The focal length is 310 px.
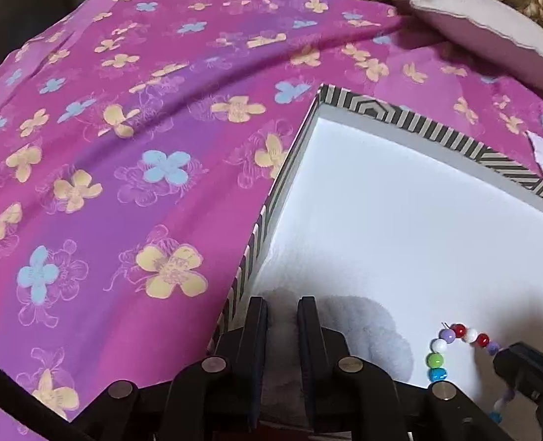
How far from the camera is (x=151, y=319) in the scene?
16.0cm

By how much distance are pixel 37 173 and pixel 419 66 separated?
434 millimetres

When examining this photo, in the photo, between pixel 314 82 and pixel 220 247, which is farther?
pixel 314 82

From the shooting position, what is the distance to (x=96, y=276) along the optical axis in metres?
0.169

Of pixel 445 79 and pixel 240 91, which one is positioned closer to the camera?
pixel 240 91

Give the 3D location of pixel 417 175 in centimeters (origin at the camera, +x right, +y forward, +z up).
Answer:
(11.7, 22.4, 3.7)

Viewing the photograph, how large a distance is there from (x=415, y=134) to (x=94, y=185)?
10.13 inches

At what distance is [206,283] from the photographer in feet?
0.573

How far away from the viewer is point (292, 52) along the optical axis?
289 mm

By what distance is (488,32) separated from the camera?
0.273 metres

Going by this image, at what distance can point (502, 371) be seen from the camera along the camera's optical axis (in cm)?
12.0

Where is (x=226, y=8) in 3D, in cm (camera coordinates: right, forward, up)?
(-7.2, 38.3, 32.8)

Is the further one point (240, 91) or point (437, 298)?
point (240, 91)

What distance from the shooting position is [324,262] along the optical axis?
18.2 cm

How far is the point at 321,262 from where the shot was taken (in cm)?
18.2

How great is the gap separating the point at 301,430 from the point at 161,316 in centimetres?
10.1

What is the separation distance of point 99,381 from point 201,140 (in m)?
0.188

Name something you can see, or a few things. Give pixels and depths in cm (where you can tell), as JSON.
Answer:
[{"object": "fluffy white scrunchie", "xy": [363, 331]}, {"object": "pale cushion", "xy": [492, 40], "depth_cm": 28.5}, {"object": "multicoloured bead bracelet", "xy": [441, 346]}]
